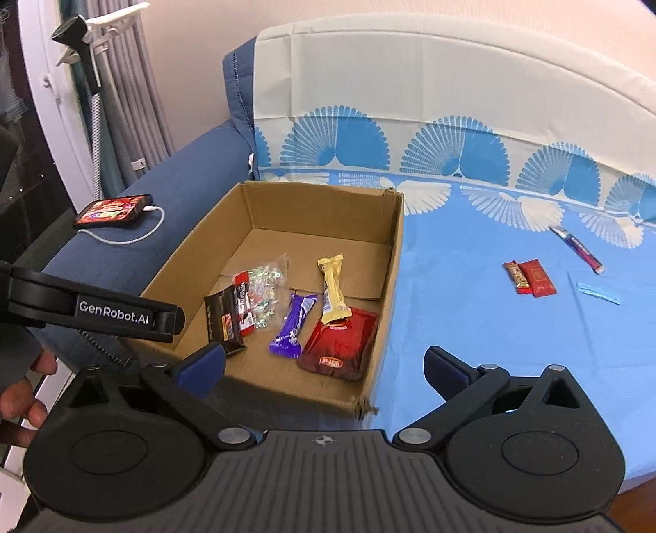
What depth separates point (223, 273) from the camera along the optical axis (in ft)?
1.571

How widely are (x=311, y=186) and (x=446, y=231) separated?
27.4 centimetres

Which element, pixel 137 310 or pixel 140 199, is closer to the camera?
pixel 137 310

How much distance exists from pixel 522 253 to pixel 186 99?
1097 mm

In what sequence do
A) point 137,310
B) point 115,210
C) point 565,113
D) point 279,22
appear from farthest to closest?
point 279,22
point 565,113
point 115,210
point 137,310

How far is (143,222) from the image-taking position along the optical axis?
41.4 cm

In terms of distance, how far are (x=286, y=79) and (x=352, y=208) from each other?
15.71 inches

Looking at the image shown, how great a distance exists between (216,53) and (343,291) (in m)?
0.862

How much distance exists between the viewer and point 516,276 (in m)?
0.445

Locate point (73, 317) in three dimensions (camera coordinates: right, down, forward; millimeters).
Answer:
(-121, 21, 110)

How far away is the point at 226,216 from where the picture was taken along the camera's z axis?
0.480 meters

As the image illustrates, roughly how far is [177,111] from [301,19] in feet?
1.849

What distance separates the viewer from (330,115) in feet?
2.125

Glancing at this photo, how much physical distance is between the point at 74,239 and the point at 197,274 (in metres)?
0.233

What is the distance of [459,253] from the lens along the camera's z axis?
1.674ft

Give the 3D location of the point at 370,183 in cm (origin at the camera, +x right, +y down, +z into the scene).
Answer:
(10.7, -21.2, 69.7)

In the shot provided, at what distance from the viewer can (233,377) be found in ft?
0.797

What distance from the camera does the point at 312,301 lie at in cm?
42.1

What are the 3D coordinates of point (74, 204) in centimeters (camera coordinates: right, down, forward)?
(-94.5, -26.2, 85.6)

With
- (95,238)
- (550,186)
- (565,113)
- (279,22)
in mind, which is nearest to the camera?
(95,238)

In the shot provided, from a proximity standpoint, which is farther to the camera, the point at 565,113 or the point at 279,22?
the point at 279,22

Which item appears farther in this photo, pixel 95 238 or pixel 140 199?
pixel 140 199

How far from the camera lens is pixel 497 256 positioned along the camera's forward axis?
492 millimetres
